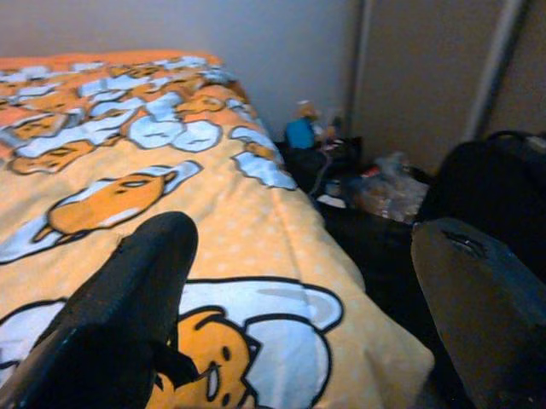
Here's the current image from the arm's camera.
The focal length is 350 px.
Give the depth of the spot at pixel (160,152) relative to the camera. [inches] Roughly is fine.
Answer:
About 22 in.
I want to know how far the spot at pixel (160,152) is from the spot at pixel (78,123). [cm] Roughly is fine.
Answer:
About 25 cm.
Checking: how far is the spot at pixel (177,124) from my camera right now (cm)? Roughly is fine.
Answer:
About 66 cm.
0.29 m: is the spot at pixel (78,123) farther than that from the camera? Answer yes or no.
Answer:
Yes.
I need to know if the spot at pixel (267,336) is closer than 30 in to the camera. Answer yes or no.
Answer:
Yes.
